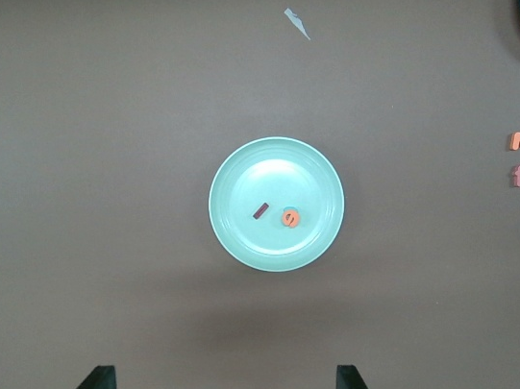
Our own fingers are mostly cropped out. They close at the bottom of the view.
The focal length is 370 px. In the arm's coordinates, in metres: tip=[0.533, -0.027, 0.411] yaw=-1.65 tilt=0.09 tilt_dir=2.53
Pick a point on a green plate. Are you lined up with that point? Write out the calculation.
Green plate: at (249, 238)
Spot straight below the gripper: (256, 230)
Error right in the picture ≈ -0.011 m
Error up in the picture ≈ -0.013 m
Picture right, in the arm's axes = (cos(yaw), sin(yaw)) = (cos(-1.65), sin(-1.65)) = (-0.079, -0.997)
Picture up, in the arm's axes = (-sin(yaw), cos(yaw)) = (0.997, -0.079)
Move = error right * picture right + error up * picture up = -0.011 * (-0.079, -0.997) + (-0.013) * (0.997, -0.079) = (-0.012, 0.012) m
Goal = tip + move = (0.533, -0.027) + (-0.012, 0.012) = (0.521, -0.015) m
Length of the move = sqrt((-0.012)^2 + 0.012^2) = 0.017 m
Lined up (within 0.02 m)? 0.017 < 0.02, so yes
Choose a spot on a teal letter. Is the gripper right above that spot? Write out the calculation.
Teal letter: at (288, 207)
Spot straight below the gripper: (256, 230)
Error right in the picture ≈ 0.050 m
Error up in the picture ≈ 0.033 m
Picture right, in the arm's axes = (cos(yaw), sin(yaw)) = (cos(-1.65), sin(-1.65)) = (-0.079, -0.997)
Picture up, in the arm's axes = (-sin(yaw), cos(yaw)) = (0.997, -0.079)
Move = error right * picture right + error up * picture up = 0.050 * (-0.079, -0.997) + 0.033 * (0.997, -0.079) = (0.029, -0.052) m
Goal = tip + move = (0.533, -0.027) + (0.029, -0.052) = (0.562, -0.079) m
Length of the move = sqrt(0.029^2 + (-0.052)^2) = 0.060 m
Lined up (within 0.02 m)? 0.060 >= 0.02, so no
